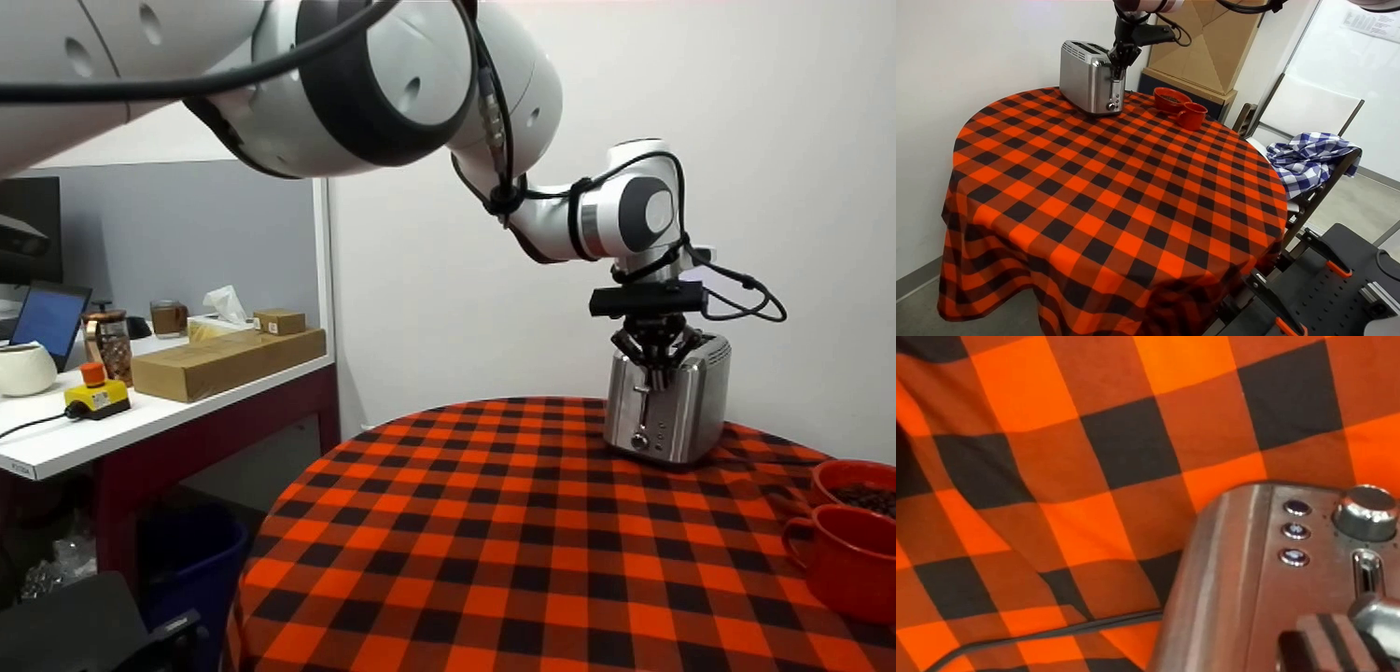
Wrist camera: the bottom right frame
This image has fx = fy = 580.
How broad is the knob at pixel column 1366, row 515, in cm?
Maybe 2.5 cm.
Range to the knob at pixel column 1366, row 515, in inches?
It's 9.2 in away.
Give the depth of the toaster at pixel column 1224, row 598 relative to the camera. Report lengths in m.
The toaster at pixel column 1224, row 598 sits about 0.205 m away.
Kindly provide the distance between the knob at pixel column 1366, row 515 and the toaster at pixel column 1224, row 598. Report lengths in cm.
Straight line: 7.3 cm.
